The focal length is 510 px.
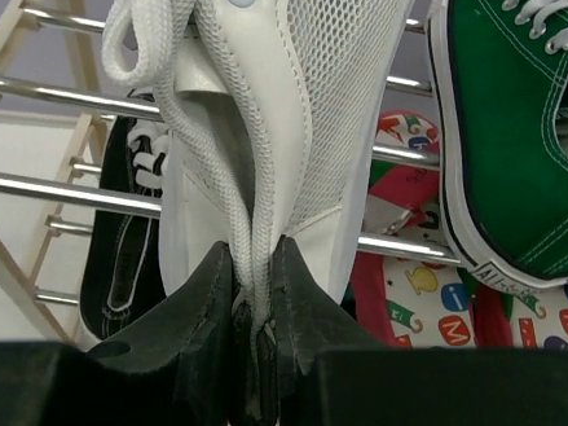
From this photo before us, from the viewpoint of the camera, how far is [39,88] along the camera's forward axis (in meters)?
0.26

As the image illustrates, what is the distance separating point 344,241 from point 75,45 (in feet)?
0.97

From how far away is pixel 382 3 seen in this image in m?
0.15

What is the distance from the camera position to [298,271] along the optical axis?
0.11m

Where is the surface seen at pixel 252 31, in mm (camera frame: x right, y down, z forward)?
(-8, -46, 127)

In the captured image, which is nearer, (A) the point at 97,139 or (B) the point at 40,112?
(A) the point at 97,139

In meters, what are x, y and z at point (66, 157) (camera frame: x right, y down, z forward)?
(-0.181, -0.046, 0.420)

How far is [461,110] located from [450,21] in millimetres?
74

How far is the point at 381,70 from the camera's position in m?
0.16

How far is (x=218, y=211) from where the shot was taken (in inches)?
5.80

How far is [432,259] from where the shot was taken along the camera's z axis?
0.25 metres

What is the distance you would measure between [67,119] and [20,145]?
6.9cm

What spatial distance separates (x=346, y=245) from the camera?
0.18m

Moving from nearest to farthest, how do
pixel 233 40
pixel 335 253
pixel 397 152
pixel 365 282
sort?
pixel 233 40, pixel 335 253, pixel 397 152, pixel 365 282

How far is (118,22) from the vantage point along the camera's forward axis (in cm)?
11.7

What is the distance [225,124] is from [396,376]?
11.2cm

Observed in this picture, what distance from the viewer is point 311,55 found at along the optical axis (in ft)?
0.47

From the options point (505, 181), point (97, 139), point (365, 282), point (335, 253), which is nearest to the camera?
point (335, 253)

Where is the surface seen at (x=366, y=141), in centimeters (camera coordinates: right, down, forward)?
(2.8, -2.4, 17.1)

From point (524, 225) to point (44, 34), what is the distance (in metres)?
0.54

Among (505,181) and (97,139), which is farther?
(97,139)

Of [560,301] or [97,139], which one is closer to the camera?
[560,301]

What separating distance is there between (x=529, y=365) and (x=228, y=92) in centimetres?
10.8
